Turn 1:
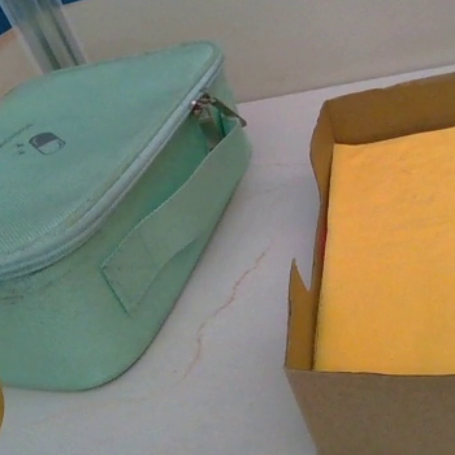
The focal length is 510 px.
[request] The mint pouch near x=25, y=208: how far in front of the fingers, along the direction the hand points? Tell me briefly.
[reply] The mint pouch near x=25, y=208: 16.4 centimetres.
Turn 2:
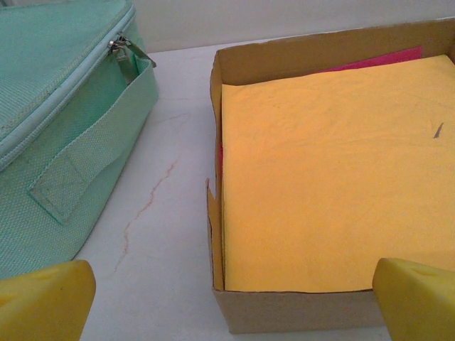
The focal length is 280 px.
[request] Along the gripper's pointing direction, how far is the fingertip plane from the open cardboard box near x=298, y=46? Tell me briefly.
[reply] Something like 19.4 centimetres.
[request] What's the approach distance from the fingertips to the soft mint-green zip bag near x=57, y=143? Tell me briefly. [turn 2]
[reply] About 8.1 centimetres.
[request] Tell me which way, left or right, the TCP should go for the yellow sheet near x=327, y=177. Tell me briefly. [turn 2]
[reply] Easy: right.
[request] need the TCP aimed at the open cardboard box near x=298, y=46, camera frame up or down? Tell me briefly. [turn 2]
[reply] Up, toward the open cardboard box near x=298, y=46.
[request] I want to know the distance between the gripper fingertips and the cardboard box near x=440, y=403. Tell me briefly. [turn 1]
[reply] Something like 9.8 centimetres.
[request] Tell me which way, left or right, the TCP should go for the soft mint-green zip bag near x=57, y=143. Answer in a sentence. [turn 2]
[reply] Pretty sure it's left.
